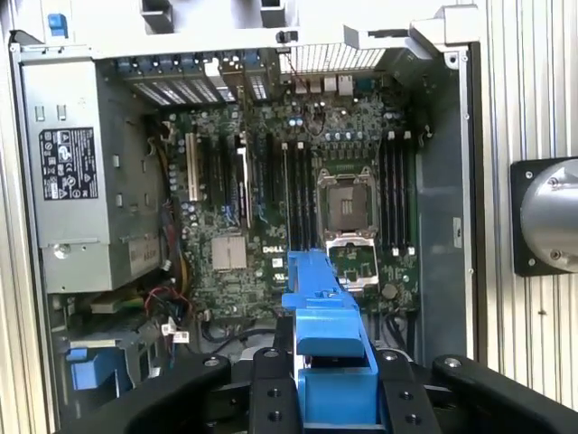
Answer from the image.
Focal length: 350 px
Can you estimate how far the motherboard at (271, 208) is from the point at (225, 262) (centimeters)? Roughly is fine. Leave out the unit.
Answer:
9
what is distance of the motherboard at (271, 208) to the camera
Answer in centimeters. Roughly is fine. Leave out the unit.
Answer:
46
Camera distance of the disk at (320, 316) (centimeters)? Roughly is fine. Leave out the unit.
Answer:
11
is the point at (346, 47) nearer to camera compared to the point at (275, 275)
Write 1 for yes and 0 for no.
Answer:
1
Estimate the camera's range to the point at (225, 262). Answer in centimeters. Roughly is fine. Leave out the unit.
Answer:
46
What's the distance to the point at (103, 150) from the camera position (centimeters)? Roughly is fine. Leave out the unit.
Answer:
32
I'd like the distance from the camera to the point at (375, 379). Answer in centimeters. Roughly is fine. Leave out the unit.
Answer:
9
